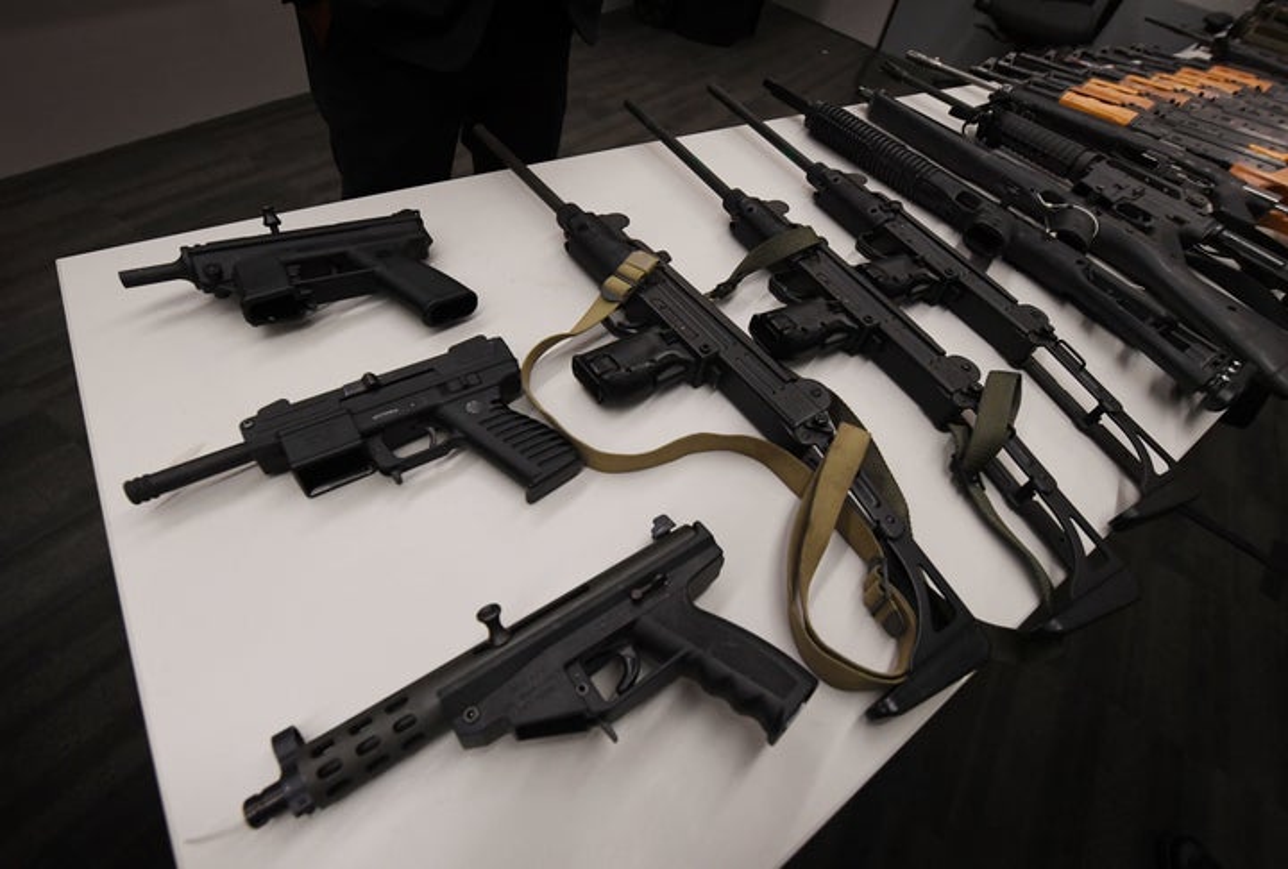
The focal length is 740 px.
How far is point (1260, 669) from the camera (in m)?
0.965
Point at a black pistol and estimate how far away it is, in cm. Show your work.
Position in the image: (559, 673)
Edge pixels: (242, 807), (736, 624)
Span in pixels = √((736 − 242)² + (807 − 624)²) = 527 px
True span ≈ 30.4 cm
Distance = focal length × true span ÷ span in pixels = 740 × 30.4 ÷ 527 = 42.7 cm
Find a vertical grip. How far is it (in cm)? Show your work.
Position in the image: (728, 662)
Edge pixels: (648, 614), (798, 707)
Span in pixels = √((798 − 648)² + (707 − 614)²) = 176 px
True span ≈ 10.5 cm
Distance = focal length × true span ÷ span in pixels = 740 × 10.5 ÷ 176 = 44.1 cm
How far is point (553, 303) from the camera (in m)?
0.669
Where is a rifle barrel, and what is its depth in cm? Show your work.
Position in the image: (680, 151)
Edge pixels: (625, 101), (728, 194)
Span in pixels = √((728 − 625)² + (194 − 101)²) = 139 px
True span ≈ 15.7 cm
Distance = focal length × true span ÷ span in pixels = 740 × 15.7 ÷ 139 = 83.6 cm
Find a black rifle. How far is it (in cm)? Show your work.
Position in the image: (770, 406)
Edge pixels: (480, 127), (979, 664)
Span in pixels = √((979 − 480)² + (664 − 127)²) = 733 px
True span ≈ 58.6 cm
Distance = focal length × true span ÷ span in pixels = 740 × 58.6 ÷ 733 = 59.2 cm
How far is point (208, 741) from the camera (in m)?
0.403
